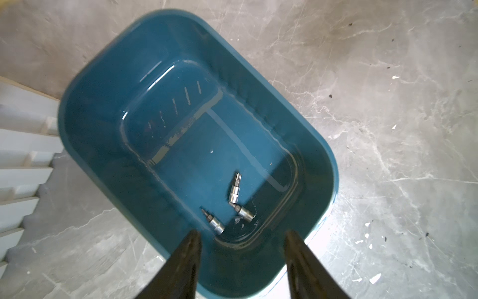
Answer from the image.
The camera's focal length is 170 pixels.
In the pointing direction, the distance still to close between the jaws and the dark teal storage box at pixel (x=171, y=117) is 5.6 inches.
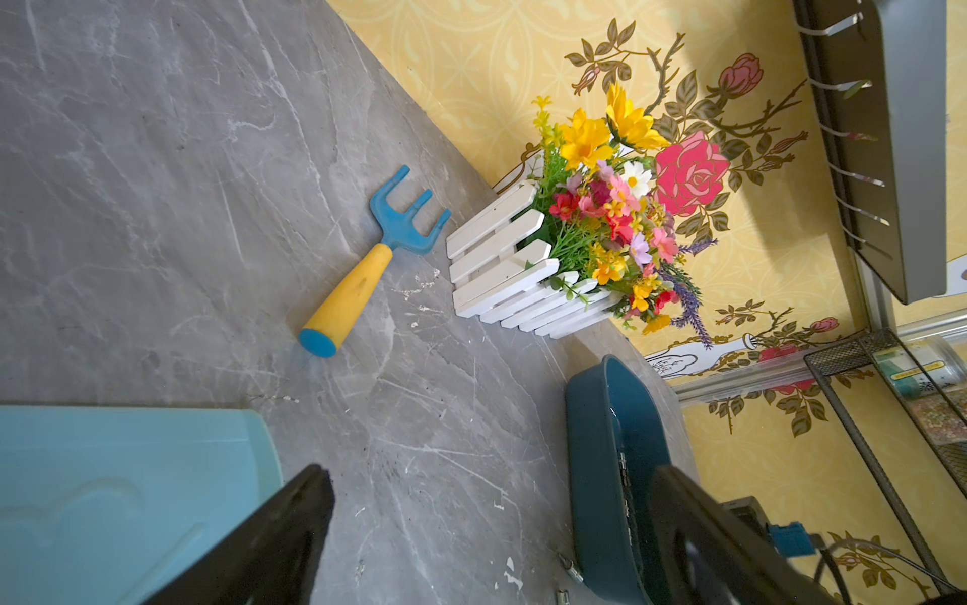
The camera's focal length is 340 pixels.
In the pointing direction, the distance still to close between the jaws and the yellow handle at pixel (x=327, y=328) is 4.7 inches.
